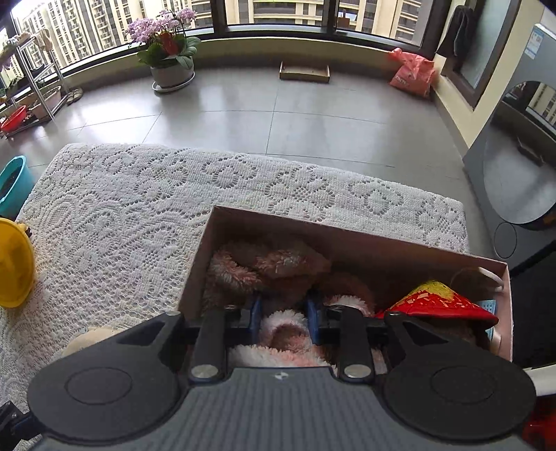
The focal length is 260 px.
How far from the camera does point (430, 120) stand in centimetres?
118.5

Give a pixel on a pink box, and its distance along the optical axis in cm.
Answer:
(365, 243), 13.7 cm

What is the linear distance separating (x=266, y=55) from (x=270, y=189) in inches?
61.23

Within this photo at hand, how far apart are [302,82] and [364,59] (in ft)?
1.510

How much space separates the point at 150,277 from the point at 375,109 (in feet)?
4.457

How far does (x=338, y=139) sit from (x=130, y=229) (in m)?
1.025

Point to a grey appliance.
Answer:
[521,139]

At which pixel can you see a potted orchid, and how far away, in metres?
(167, 52), 1.074 metres

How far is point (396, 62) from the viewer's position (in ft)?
4.043

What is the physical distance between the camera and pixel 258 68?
4.486 ft

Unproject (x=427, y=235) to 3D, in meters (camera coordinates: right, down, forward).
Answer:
(0.134, 0.001, 0.211)

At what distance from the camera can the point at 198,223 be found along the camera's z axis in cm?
21.4

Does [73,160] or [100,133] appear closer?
[73,160]

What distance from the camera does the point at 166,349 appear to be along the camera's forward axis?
6.5 centimetres

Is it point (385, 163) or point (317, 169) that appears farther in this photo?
point (385, 163)

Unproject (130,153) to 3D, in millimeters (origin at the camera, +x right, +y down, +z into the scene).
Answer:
(-178, -95, 258)

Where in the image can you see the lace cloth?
(156,208)

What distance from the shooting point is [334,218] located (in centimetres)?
21.6

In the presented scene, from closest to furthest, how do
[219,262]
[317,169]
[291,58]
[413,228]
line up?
[219,262]
[413,228]
[317,169]
[291,58]

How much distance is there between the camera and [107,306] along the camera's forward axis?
0.580 feet

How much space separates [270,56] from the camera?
134.4 centimetres

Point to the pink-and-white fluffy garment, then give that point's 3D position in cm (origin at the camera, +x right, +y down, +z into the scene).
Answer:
(275,271), at (-0.3, 1.9, 13.4)

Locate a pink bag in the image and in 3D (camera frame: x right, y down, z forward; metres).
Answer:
(414, 73), at (0.804, -0.976, 1.192)
